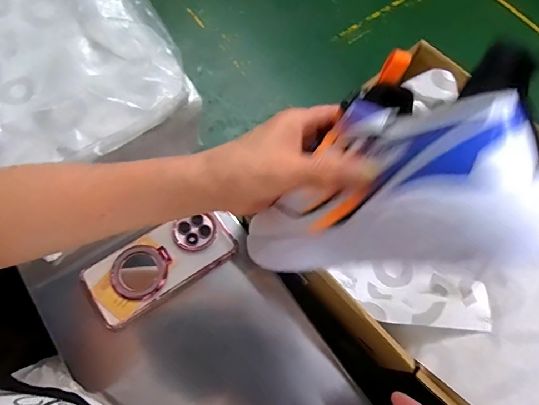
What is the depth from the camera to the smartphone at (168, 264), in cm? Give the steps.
Edge pixels: (94, 303), (224, 223)
Real span parallel to the image plane ≈ 17.3 cm
Apparent span = √((224 − 94)² + (303 − 223)²) = 153 px
Focal length ≈ 390 px
Depth = focal length × real span / apparent span = 390 × 17.3 / 153 = 44.1 cm
